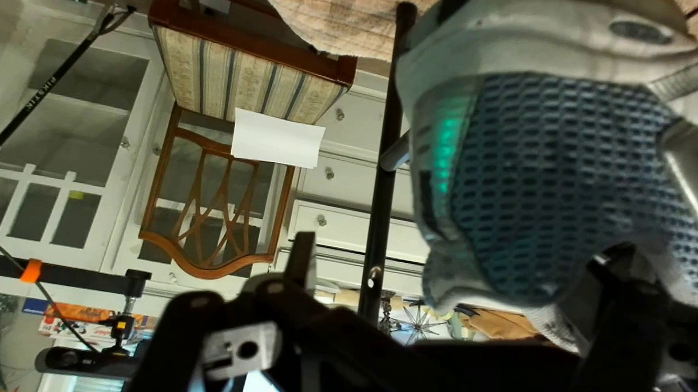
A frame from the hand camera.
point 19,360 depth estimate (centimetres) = 150
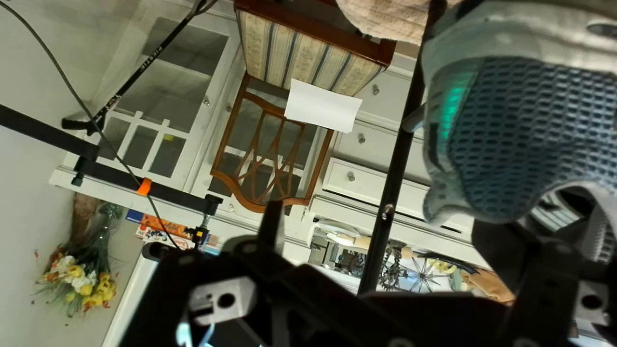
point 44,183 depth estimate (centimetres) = 143
